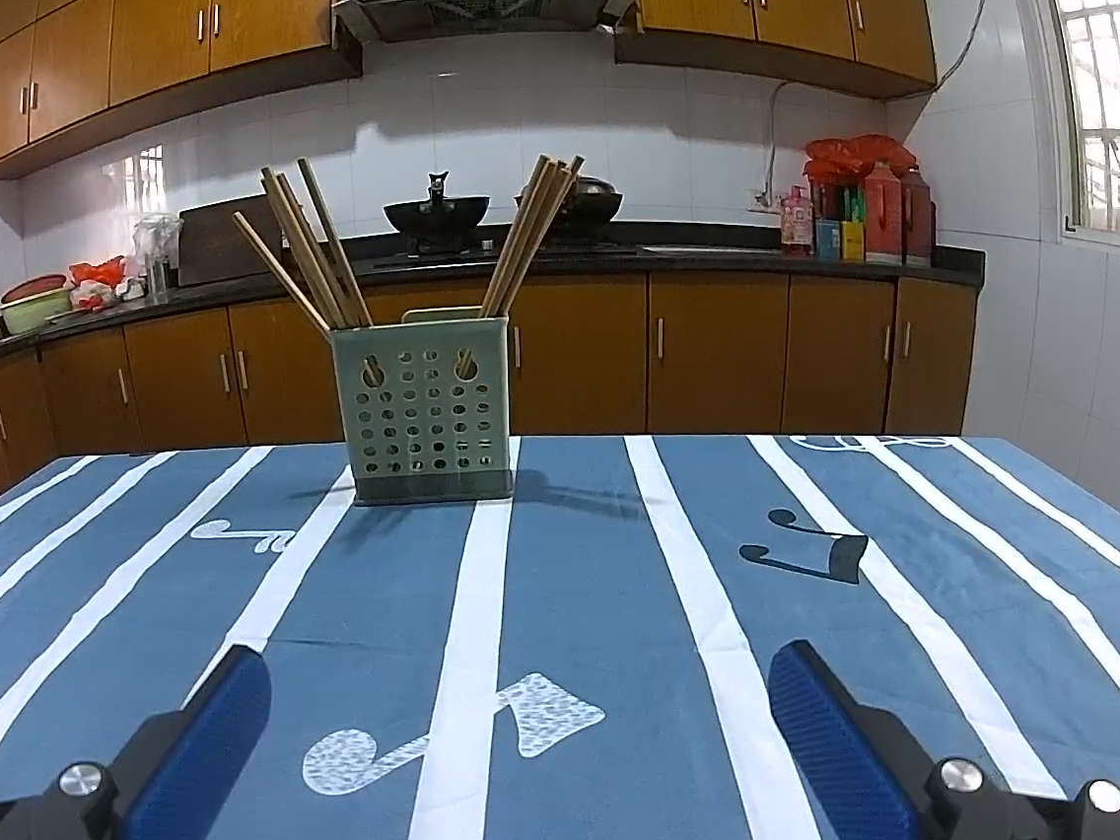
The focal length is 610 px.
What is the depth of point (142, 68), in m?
1.345
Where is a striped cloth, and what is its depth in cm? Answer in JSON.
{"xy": [521, 812], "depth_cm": 21.4}
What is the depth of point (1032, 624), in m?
0.273
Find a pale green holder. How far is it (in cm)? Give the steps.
Location: (422, 389)
Endpoints: (340, 409), (508, 401)
Apparent size = sqrt((508 - 340)**2 + (409 - 401)**2) = 168 px
Real size ~ 13.0 cm
Distance from the camera = focal length * real size / apparent size = 610 * 13.0 / 168 = 47.2 cm
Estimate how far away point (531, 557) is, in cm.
40.2
